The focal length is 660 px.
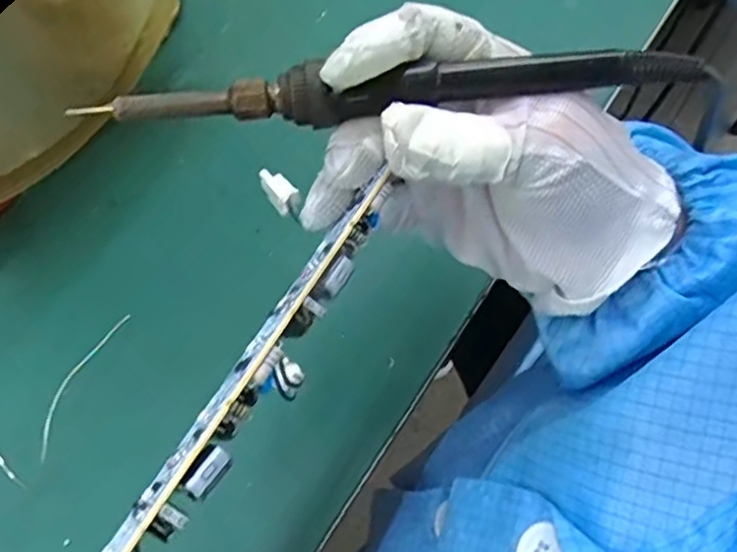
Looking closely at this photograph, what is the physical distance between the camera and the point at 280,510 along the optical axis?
0.964 ft

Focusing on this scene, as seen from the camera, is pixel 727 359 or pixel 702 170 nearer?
pixel 727 359

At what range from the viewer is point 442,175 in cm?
21.0

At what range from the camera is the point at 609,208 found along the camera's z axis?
0.226 meters

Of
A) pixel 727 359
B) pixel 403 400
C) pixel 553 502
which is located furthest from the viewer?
pixel 403 400

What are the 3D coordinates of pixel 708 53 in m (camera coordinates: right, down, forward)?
(0.675, -0.441, 1.301)

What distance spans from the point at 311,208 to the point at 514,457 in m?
0.138

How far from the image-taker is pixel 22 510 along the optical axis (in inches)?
11.30

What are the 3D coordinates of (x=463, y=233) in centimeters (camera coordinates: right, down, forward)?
(3.7, -1.7, 25.4)

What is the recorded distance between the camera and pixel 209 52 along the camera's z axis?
1.326ft

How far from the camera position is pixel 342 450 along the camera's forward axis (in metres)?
0.303

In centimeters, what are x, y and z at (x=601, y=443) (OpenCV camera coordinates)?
(8.0, 5.7, 22.5)

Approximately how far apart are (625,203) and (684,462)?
0.284ft

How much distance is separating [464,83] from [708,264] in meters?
0.110

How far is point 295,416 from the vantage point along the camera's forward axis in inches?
11.99

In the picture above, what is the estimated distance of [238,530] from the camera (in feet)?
0.941

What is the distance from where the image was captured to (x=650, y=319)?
241 millimetres

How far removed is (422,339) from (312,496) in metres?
0.088

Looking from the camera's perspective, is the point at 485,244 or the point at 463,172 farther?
the point at 485,244

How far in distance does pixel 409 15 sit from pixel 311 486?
0.204 meters

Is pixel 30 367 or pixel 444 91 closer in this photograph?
pixel 444 91

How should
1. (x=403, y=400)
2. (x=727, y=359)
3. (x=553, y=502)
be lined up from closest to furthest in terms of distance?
(x=727, y=359), (x=553, y=502), (x=403, y=400)

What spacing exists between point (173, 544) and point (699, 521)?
0.202 metres
